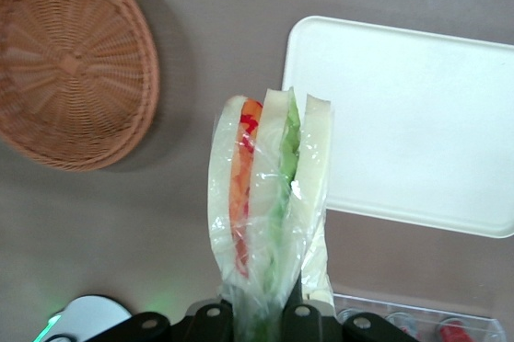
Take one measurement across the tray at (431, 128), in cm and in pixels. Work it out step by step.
Physical size ≈ 27.1 cm
Opposite edges: (411, 222), (439, 34)
Size in the image = √((439 - 411)² + (222 - 34)²) = 190 px
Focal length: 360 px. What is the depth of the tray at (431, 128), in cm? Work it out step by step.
Distance = focal length × physical size / size in the image = 360 × 27.1 / 190 = 51.3 cm
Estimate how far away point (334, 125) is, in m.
0.51
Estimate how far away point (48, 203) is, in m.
0.60
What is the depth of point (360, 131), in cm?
51.2
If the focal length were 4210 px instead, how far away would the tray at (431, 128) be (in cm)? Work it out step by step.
Distance = focal length × physical size / size in the image = 4210 × 27.1 / 190 = 600.5 cm
